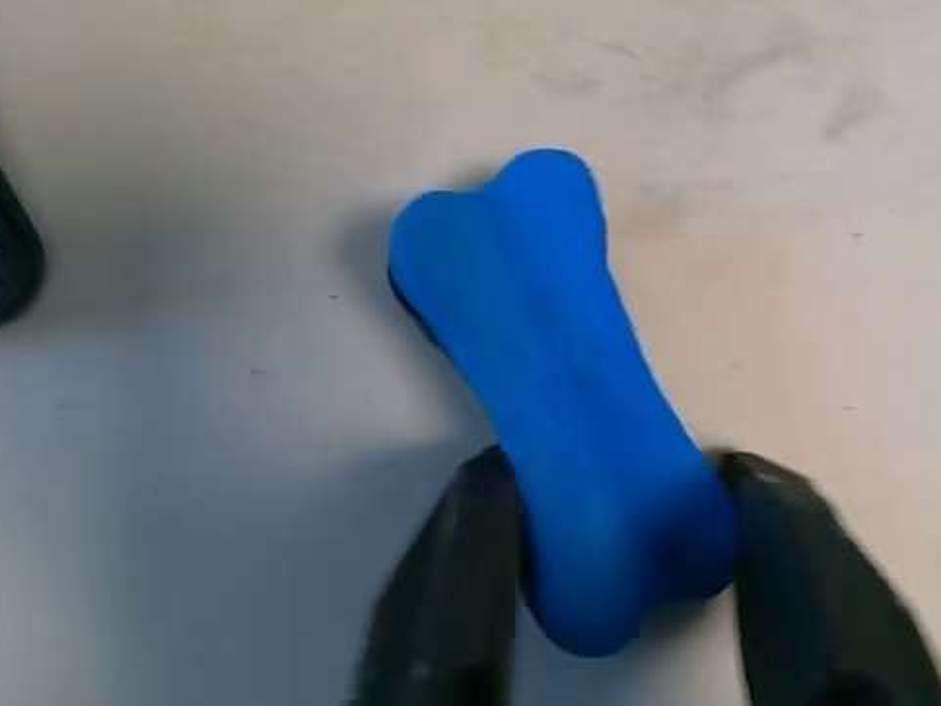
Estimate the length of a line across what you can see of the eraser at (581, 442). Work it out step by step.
True size: about 7.0 cm
Opposite edges: (475, 190), (651, 607)
Apparent size = sqrt((651 - 475)^2 + (607 - 190)^2) = 453 px
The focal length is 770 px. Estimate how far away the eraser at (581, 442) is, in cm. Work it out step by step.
Depth = focal length * true size / apparent size = 770 * 7.0 / 453 = 11.9 cm
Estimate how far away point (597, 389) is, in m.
0.12
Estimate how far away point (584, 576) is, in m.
0.11
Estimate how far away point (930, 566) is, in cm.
13.5
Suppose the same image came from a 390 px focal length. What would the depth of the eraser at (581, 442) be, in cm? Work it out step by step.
Depth = focal length * true size / apparent size = 390 * 7.0 / 453 = 6.0 cm
